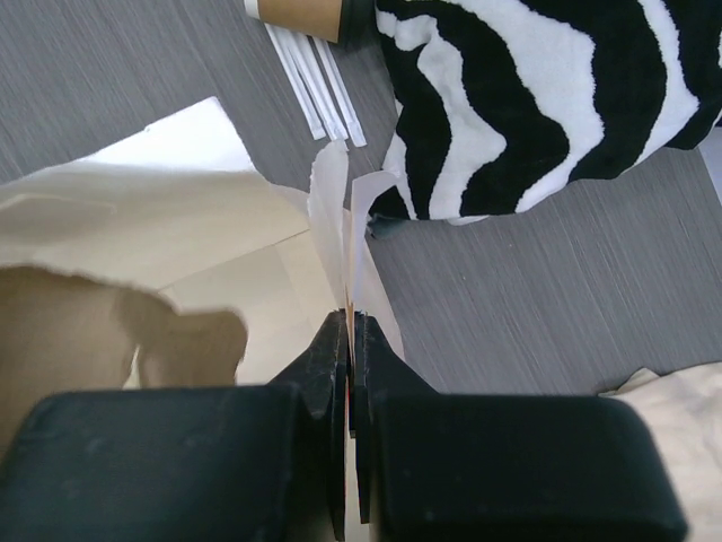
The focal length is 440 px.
Let me know the depth of the spot at pixel (442, 325). In millimetres, please.
=> About 477 mm.
What is the distance between the camera and the spot at pixel (481, 386)? In millimetres, please.
=> About 487 mm.
How far back from the lens is the spot at pixel (679, 200)? In millimetres, please.
=> About 517 mm.
How much greater is the camera distance to the spot at pixel (524, 321) than to the spot at pixel (555, 134)? In millimetres, please.
=> About 138 mm.
